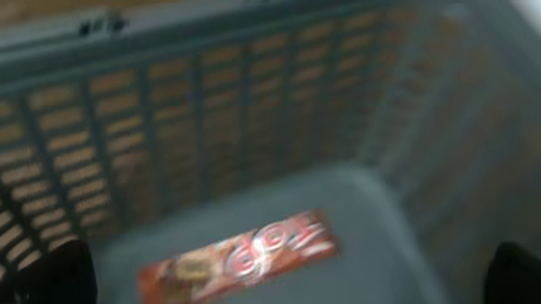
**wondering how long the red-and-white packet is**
0.170 m

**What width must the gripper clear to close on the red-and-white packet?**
0.045 m

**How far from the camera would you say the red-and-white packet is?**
0.436 m

